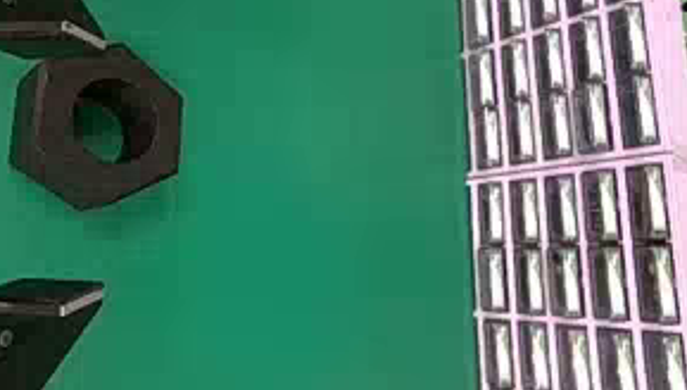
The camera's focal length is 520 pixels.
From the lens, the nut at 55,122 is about 27 cm away.
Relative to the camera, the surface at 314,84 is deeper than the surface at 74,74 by 20 cm.
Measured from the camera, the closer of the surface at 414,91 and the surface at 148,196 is the surface at 148,196.
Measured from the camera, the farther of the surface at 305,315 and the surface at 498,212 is the surface at 498,212.
